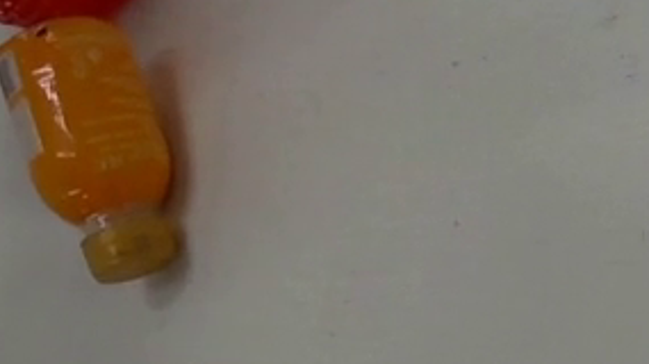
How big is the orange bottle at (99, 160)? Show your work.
Real size ≈ 12.0 cm
Opposite edges: (53, 22), (138, 277)
Size in pixels = √((138 - 53)² + (277 - 22)²) = 269 px
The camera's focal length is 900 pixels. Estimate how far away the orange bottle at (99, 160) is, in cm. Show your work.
Distance = focal length × real size / size in pixels = 900 × 12.0 / 269 = 40.1 cm
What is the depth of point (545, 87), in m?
0.29
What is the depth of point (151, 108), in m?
0.46
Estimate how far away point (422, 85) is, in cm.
33.2
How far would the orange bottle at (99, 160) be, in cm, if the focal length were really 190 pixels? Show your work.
Distance = focal length × real size / size in pixels = 190 × 12.0 / 269 = 8.5 cm
